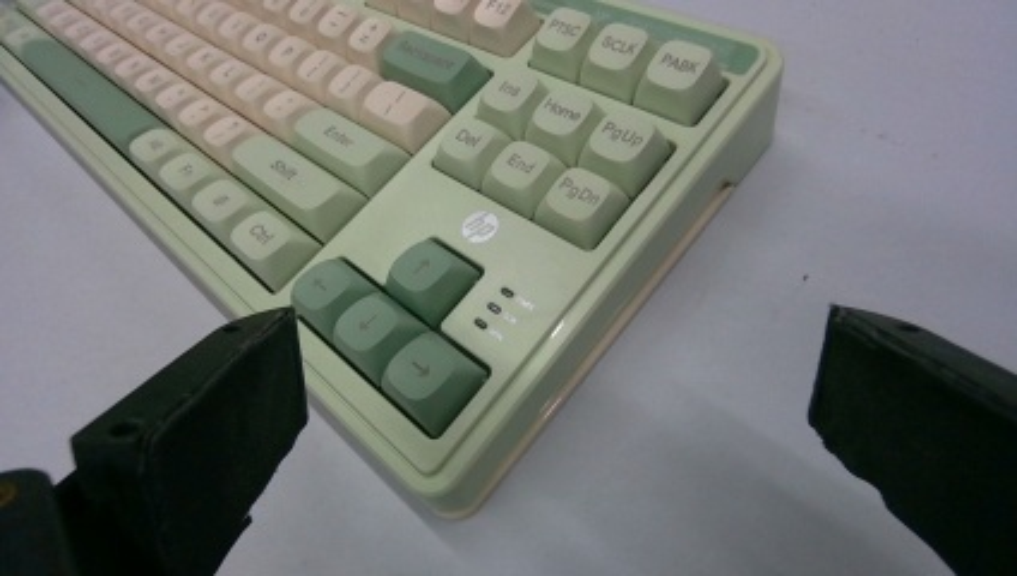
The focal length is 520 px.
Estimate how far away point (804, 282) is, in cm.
14.1
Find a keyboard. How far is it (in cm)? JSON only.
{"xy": [440, 171], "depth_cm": 15.0}
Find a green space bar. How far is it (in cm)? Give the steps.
Location: (104, 104)
Edge pixels: (73, 106), (102, 74)
Size in the image = √((102 - 73)² + (106 - 74)²) = 43 px
True size ≈ 1.7 cm
Distance from the camera = focal length × true size / size in the image = 520 × 1.7 / 43 = 20.6 cm
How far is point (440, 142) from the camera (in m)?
0.15
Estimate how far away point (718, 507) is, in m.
0.12
